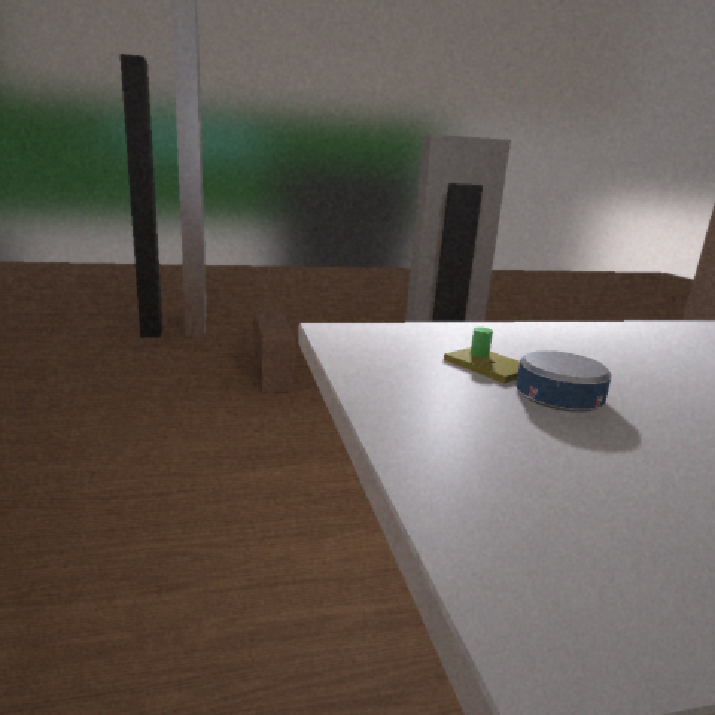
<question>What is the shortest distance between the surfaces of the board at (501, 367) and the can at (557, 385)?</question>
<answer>0.7 centimetres</answer>
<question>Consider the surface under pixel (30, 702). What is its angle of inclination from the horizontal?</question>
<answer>0°</answer>
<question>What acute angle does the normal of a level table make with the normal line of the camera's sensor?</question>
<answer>71°</answer>
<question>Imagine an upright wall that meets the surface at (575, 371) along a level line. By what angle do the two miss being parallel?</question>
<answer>88°</answer>
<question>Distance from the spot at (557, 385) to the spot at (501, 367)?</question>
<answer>9.6 centimetres</answer>
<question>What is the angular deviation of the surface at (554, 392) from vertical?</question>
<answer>0°</answer>
